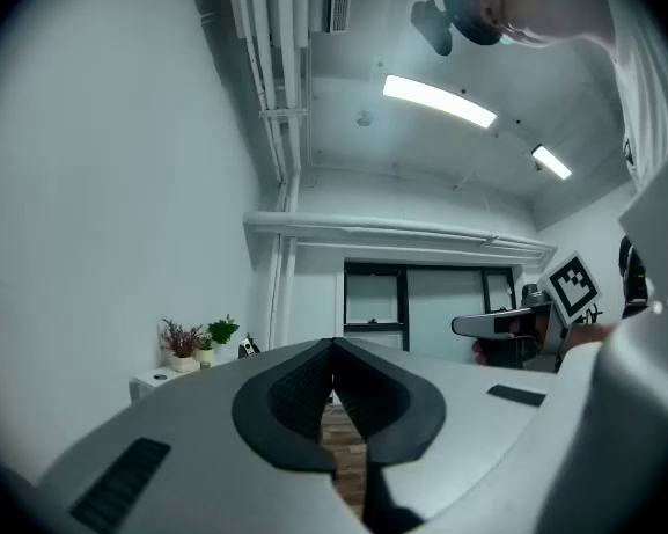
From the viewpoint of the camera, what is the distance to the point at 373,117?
145.1cm

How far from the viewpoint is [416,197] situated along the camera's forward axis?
2.46 meters

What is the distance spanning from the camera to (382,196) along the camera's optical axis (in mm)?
2366

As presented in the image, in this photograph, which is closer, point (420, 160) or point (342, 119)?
point (342, 119)

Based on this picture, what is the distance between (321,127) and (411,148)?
1359 mm

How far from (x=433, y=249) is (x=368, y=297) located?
122.8 cm

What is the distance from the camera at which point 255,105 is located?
1402mm

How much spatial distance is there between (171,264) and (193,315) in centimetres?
40.2

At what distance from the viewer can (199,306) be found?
1052mm

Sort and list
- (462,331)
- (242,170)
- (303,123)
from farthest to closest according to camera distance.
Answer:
(303,123), (242,170), (462,331)

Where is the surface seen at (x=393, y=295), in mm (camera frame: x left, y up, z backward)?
(-889, -442, -2565)

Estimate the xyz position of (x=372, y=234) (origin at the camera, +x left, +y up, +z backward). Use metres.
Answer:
(-0.452, 0.381, -2.016)

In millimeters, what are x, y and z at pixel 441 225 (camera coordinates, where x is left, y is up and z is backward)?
(-1306, 492, -1896)

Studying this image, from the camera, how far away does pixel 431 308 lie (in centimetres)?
254.7

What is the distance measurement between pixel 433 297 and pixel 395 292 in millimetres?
672

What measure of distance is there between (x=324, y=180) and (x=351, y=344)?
255.8cm

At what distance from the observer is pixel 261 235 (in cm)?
220.1

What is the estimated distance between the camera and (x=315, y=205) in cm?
218.9

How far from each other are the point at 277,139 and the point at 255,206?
85.5cm

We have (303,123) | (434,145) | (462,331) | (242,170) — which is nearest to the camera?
(462,331)

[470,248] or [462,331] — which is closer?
[462,331]

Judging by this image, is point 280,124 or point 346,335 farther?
point 346,335

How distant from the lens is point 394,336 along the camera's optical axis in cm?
241.2
